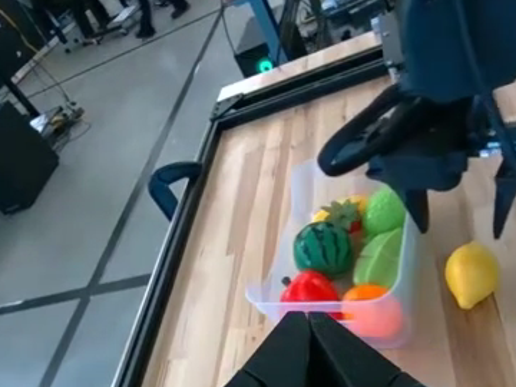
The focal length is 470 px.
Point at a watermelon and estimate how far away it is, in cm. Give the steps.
Pixel: (323, 252)
Edges: (294, 249), (351, 249)
Size in the image = 351 − 294 = 57 px
Actual size ≈ 5.7 cm
Distance = focal length × actual size ÷ size in the image = 470 × 5.7 ÷ 57 = 47.0 cm
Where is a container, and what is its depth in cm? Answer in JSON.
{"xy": [317, 188], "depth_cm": 59.6}
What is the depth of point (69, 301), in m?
2.007
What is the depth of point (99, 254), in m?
2.182
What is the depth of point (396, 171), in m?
0.334
